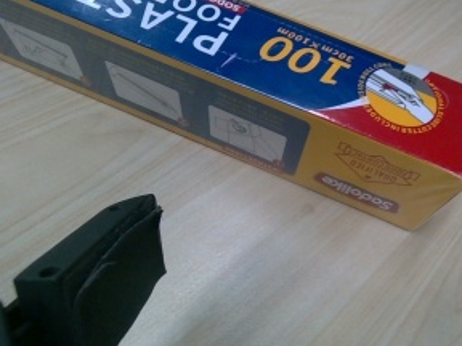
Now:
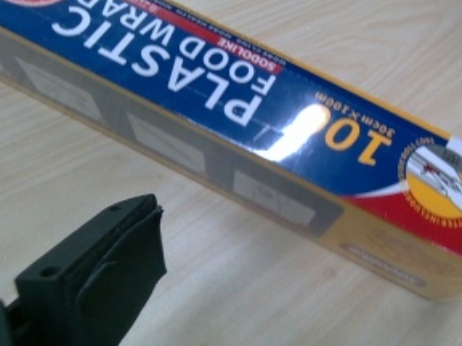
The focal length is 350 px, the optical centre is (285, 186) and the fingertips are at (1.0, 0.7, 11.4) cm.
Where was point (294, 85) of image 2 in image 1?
[257, 22]
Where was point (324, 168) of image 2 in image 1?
[289, 88]
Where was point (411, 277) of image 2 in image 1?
[384, 202]
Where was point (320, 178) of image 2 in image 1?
[285, 96]
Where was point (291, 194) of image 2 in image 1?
[261, 122]
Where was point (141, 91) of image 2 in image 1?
[116, 30]
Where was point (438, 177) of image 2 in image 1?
[397, 93]
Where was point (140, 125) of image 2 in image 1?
[118, 74]
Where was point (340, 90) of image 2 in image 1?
[301, 26]
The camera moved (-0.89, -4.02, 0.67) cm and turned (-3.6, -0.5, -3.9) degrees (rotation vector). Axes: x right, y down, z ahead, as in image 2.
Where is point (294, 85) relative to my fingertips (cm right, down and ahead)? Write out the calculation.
Match in image 1: (257, 22)
Lens distortion: small
Corrected for the turn = (257, 22) rotated by (3.6, 0.5, 3.9) degrees = (272, -7)
Disparity in y = -7 - 85 = -92 px
Pixels from centre = -7 - 186 = -193 px
Depth = (focal length · move down - pixels from centre · move ahead) / disparity = (350 · (-4.02) - (-193) · 0.67) / (-92) = (-1407 - (-129.31)) / (-92) = -1277.69 / (-92) = 13.9 cm
Right of the camera = (x - centre x) · depth / focal length = (294 - 285) · 13.9 / 350 = 0.4 cm
Down from the camera = (y - centre y) · depth / focal length = (85 - 186) · 13.9 / 350 = -4.0 cm
Offset = (right, down, depth) - fingertips = (0.4, -4.0, 13.9) - (1.0, 0.7, 11.4) = (-0.6, -4.7, 2.5) cm
Between the fingers? no
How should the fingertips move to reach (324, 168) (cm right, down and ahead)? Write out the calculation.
Match in image 1: (289, 88)
Lens distortion: small
Corrected for the turn = (289, 88) rotated by (3.6, 0.5, 3.9) degrees = (300, 64)
Disparity in y = 64 - 168 = -104 px
Pixels from centre = 64 - 186 = -122 px
Depth = (focal length · move down - pixels from centre · move ahead) / disparity = (350 · (-4.02) - (-122) · 0.67) / (-104) = (-1407 - (-81.74)) / (-104) = -1325.26 / (-104) = 12.7 cm
Right of the camera = (x - centre x) · depth / focal length = (324 - 285) · 12.7 / 350 = 1.4 cm
Down from the camera = (y - centre y) · depth / focal length = (168 - 186) · 12.7 / 350 = -0.7 cm
Offset = (right, down, depth) - fingertips = (1.4, -0.7, 12.7) - (1.0, 0.7, 11.4) = (0.4, -1.4, 1.3) cm
Between the fingers? no
